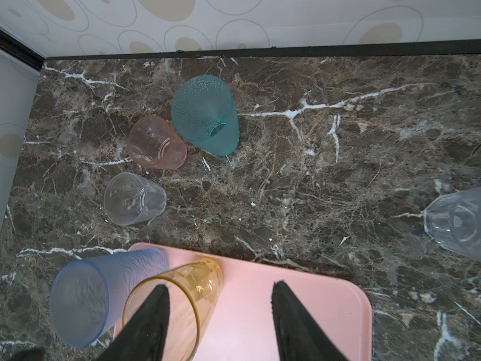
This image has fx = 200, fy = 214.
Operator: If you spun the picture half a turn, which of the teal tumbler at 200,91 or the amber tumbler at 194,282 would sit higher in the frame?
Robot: the amber tumbler
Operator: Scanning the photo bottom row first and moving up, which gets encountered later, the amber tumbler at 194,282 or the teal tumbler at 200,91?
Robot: the teal tumbler
